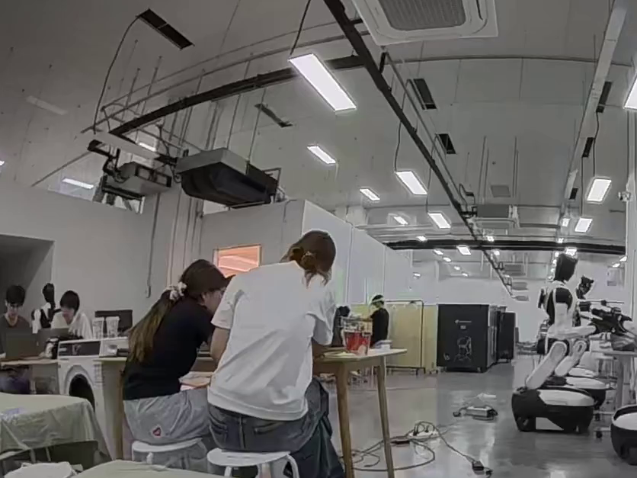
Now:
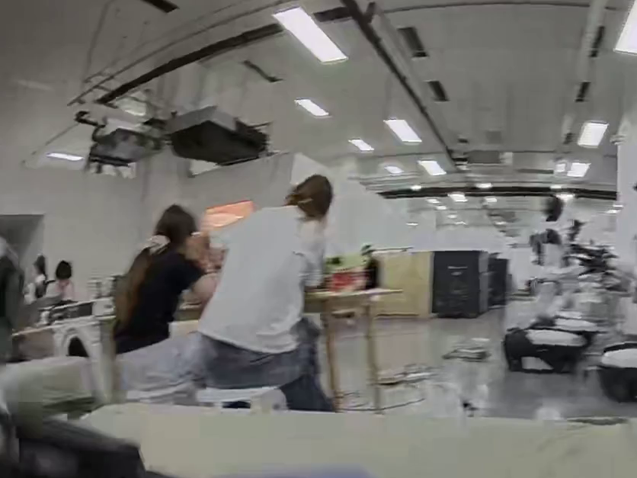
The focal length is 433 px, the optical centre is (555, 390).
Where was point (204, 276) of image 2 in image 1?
[216, 330]
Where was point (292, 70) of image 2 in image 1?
[304, 116]
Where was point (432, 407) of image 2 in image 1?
[444, 470]
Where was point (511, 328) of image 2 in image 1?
[521, 387]
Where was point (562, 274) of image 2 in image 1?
[573, 333]
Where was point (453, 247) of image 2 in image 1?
[459, 300]
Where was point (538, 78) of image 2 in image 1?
[545, 133]
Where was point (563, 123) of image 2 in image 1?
[569, 179]
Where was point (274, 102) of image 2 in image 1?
[285, 147]
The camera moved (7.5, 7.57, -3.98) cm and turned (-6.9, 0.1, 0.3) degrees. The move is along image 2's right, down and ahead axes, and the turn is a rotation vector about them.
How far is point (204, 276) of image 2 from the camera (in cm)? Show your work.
In image 1: (216, 330)
Lens distortion: too large to triangulate
Estimated depth ≈ 112.4 cm
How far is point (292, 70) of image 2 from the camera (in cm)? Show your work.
In image 1: (304, 116)
Lens distortion: too large to triangulate
Estimated depth ≈ 472.8 cm
